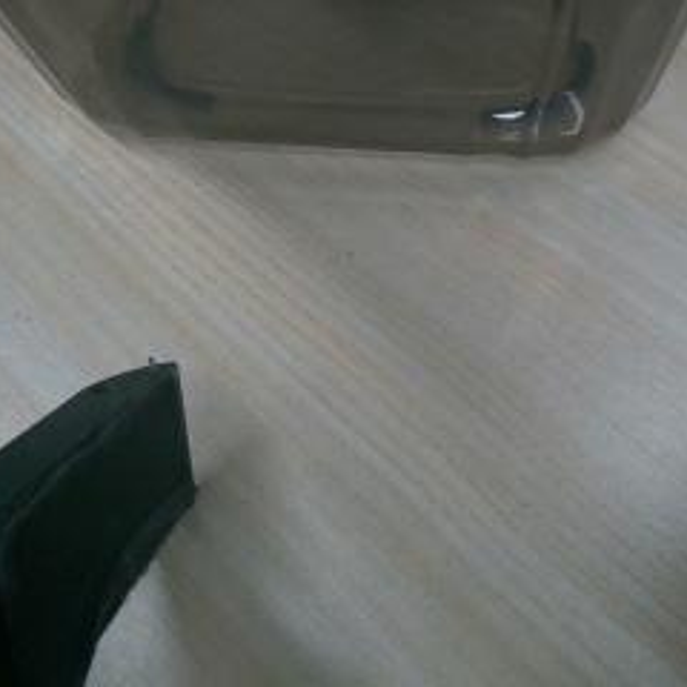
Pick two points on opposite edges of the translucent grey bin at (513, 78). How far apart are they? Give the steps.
True span: about 13.6 cm
Edges: (50, 78), (656, 78)
Span in the image = 656 - 50 = 606 px
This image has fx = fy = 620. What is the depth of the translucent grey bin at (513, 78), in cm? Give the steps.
Depth = focal length * true span / span in the image = 620 * 13.6 / 606 = 13.9 cm
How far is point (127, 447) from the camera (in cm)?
7.0
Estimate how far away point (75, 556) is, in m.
0.062
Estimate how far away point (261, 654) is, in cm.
8.8
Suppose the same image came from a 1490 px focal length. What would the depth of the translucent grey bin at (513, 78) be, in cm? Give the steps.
Depth = focal length * true span / span in the image = 1490 * 13.6 / 606 = 33.4 cm
